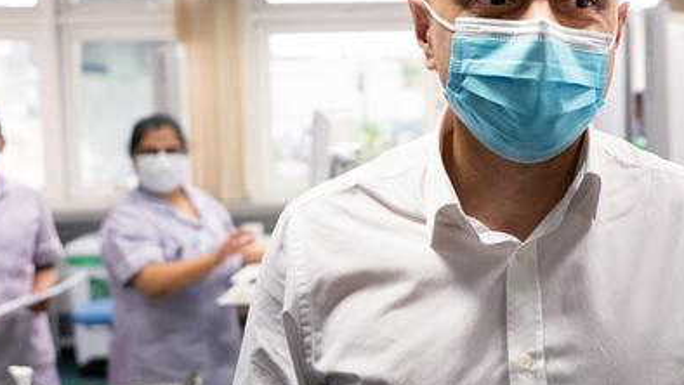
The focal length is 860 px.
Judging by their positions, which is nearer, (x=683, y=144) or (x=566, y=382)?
(x=566, y=382)

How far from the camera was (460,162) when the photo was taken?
960 millimetres

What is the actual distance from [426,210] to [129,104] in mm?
5108

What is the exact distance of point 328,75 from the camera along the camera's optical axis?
578 centimetres

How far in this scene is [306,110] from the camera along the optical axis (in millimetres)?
5795

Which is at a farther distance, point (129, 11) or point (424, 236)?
point (129, 11)

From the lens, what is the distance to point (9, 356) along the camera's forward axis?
8.33ft

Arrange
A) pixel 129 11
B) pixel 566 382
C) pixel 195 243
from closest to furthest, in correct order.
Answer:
1. pixel 566 382
2. pixel 195 243
3. pixel 129 11

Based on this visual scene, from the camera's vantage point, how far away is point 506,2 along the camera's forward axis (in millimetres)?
861

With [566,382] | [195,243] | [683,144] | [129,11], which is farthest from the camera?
[129,11]

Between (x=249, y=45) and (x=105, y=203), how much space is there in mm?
1394

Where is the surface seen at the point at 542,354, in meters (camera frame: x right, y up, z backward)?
(0.20, -0.16, -0.86)

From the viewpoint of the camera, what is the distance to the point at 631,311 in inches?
34.7

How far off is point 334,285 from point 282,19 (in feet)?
16.0

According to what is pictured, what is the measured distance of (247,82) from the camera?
5568mm

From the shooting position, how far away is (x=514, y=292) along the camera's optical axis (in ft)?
2.86

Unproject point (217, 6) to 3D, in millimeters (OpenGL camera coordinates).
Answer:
(-774, 1165, -5400)

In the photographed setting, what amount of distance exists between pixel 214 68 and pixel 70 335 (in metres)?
1.86

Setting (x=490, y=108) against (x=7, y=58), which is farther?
(x=7, y=58)

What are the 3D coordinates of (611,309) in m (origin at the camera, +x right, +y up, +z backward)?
(0.28, -0.12, -0.88)

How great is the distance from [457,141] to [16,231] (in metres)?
1.99

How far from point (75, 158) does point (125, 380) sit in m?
3.25

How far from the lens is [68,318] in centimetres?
525
